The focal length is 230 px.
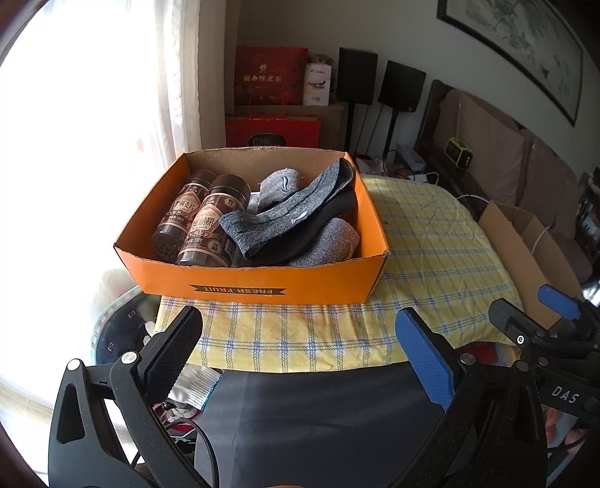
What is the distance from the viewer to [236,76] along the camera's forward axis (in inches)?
22.47

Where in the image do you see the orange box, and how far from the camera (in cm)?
(259, 289), 22.6 cm

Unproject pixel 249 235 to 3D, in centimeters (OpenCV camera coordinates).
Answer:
(-4.9, -0.6, 23.1)

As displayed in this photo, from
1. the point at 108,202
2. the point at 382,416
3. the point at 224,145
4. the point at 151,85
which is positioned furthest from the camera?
the point at 224,145

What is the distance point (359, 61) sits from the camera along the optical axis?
627 millimetres

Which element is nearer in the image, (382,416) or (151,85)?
(382,416)

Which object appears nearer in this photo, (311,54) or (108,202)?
(108,202)

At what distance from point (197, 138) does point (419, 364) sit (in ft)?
1.494

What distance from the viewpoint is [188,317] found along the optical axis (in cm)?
8.8

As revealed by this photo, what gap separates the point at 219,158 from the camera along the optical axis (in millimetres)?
382

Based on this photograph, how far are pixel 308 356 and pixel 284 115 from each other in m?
0.677

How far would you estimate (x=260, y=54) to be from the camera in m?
0.535

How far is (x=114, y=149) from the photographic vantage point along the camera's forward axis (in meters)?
0.295

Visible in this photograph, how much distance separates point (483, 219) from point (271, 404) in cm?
59.3

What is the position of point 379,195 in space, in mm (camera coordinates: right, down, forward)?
(172, -96, 461)

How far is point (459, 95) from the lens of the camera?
2.417ft

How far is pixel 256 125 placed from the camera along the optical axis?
62.6 cm

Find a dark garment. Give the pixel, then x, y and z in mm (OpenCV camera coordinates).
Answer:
(319,225), at (25, -18, 272)

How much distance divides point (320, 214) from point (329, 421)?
244mm
